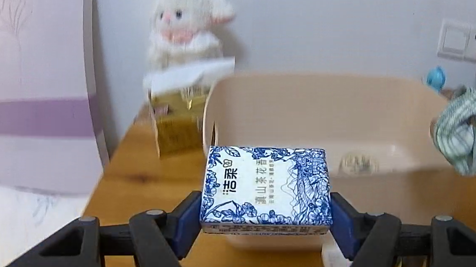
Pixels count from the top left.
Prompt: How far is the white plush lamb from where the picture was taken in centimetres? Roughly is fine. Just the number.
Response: 50

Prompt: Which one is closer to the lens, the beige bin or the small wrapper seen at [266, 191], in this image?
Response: small wrapper

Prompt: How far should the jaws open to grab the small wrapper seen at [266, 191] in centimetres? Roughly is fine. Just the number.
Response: 6

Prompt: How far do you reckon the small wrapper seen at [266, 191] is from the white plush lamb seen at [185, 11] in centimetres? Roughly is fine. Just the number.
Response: 44

